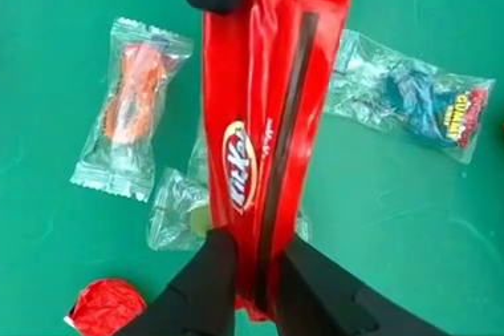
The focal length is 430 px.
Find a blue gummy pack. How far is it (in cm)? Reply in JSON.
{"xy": [411, 99], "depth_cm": 19.1}
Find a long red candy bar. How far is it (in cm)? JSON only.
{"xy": [268, 117], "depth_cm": 8.7}
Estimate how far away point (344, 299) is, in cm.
6.8
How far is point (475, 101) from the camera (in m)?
0.185
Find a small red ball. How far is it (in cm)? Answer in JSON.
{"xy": [106, 306], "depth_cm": 18.8}
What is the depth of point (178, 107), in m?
0.196
